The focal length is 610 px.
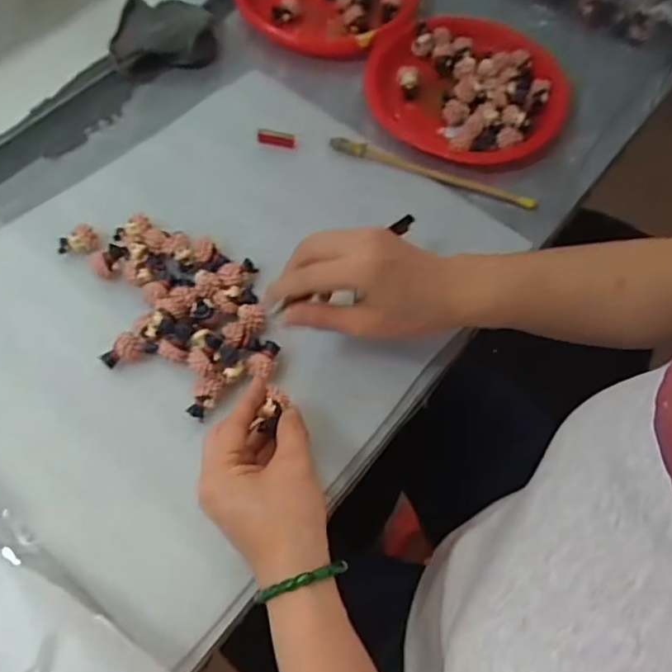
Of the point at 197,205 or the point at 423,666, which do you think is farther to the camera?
the point at 197,205

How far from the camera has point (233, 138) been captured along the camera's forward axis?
0.529m

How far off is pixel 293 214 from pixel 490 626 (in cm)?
35.6

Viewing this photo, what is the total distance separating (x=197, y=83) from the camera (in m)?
0.589

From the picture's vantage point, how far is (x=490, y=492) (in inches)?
29.90

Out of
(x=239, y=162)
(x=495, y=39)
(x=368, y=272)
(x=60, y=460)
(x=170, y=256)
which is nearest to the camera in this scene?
(x=368, y=272)

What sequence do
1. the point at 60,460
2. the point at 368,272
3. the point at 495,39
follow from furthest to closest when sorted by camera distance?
the point at 495,39 > the point at 60,460 > the point at 368,272

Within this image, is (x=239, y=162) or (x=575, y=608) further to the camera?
(x=239, y=162)

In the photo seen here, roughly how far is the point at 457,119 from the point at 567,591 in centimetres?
42.1

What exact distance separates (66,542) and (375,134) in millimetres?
407

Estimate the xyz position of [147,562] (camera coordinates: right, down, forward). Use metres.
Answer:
(-0.121, 0.146, 0.391)

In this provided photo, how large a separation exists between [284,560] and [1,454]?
23.0 cm

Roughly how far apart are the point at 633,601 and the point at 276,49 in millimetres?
581

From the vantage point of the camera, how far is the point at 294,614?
12.86 inches

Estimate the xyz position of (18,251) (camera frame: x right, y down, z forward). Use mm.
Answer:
(-249, -66, 479)

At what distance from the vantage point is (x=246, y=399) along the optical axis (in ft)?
1.240

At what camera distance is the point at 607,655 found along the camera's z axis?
0.221m

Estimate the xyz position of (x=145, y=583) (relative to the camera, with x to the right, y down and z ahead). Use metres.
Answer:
(-0.120, 0.156, 0.383)

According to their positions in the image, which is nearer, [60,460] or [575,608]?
[575,608]

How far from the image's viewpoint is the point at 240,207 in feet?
1.690

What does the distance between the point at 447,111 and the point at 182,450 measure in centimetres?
37.3

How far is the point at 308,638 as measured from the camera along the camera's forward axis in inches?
12.75

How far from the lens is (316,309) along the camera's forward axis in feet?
1.296
